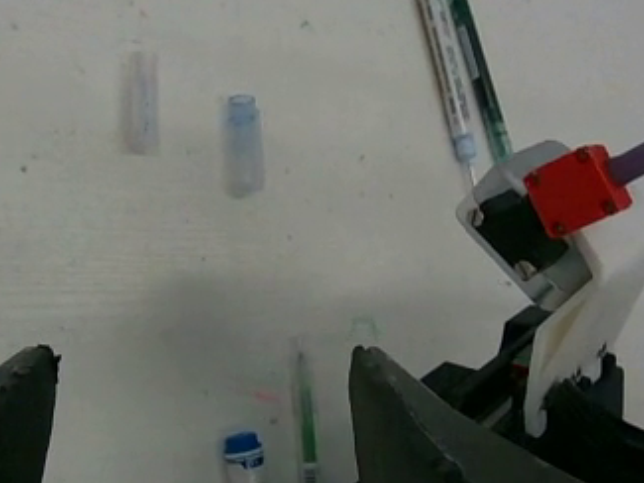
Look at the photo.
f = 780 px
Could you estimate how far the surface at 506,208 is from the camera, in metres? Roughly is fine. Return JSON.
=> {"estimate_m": 0.21}
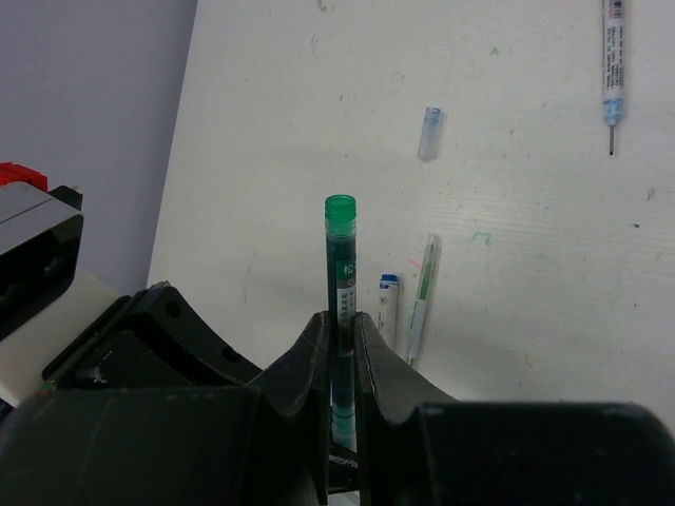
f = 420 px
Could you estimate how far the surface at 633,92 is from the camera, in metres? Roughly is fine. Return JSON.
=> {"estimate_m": 0.26}
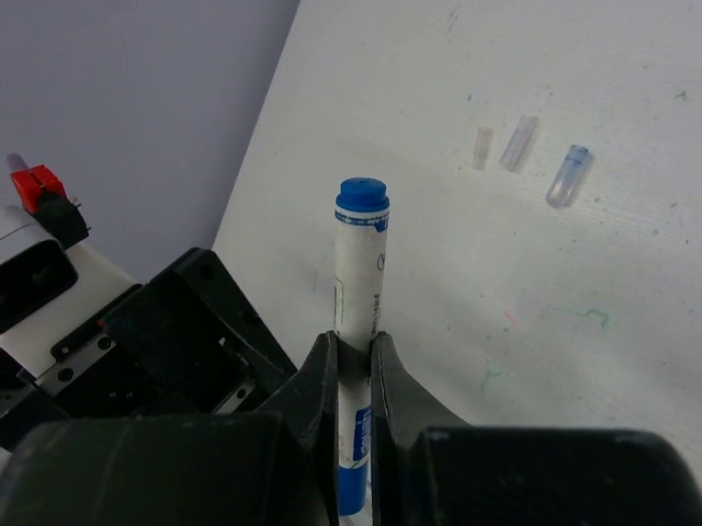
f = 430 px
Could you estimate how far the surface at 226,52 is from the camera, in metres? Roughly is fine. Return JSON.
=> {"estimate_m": 0.61}
